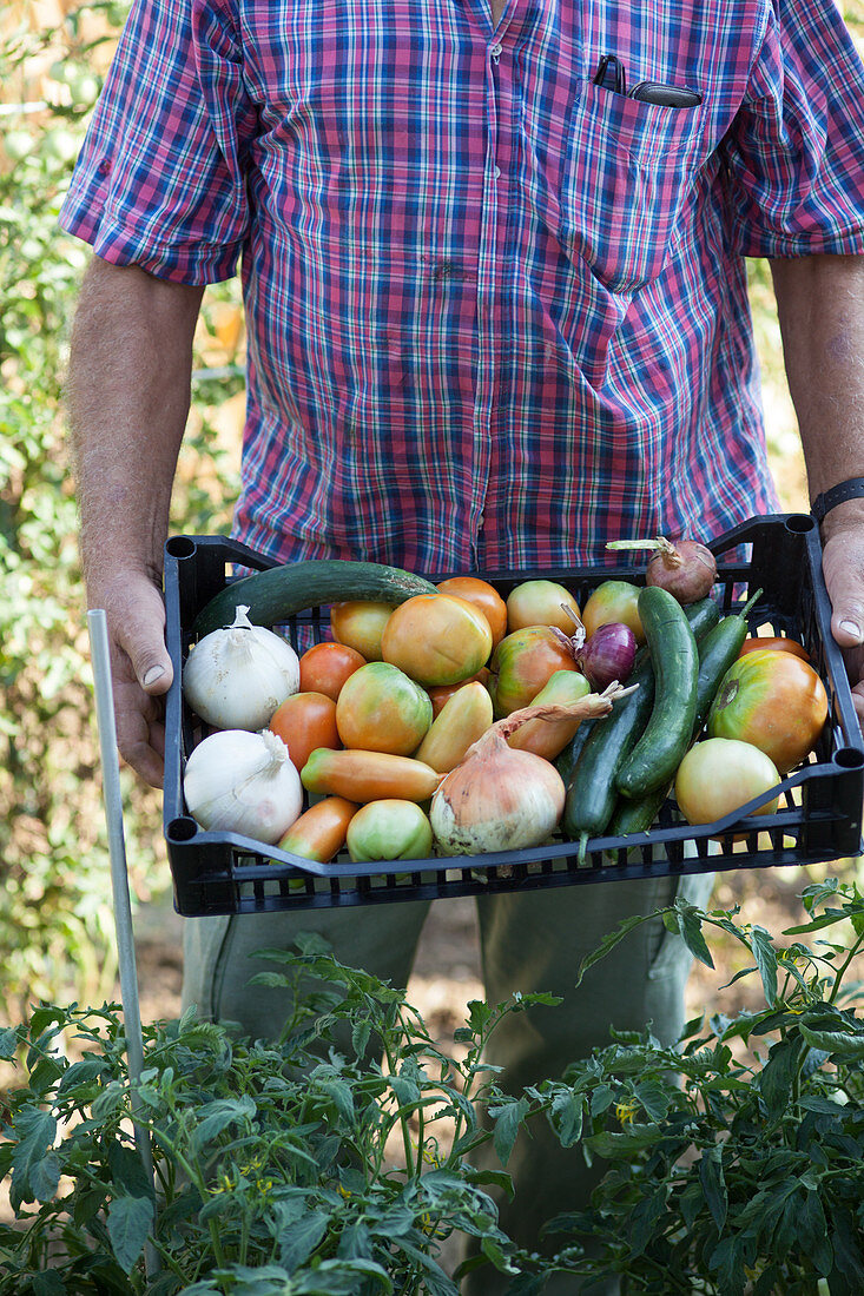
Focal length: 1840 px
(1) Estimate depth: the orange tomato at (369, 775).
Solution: ~1.26 m
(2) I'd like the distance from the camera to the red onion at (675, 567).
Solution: ~1.39 m
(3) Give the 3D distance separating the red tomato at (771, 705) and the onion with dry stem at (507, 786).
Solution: ~0.19 m
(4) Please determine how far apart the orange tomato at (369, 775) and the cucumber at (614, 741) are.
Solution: ~0.17 m
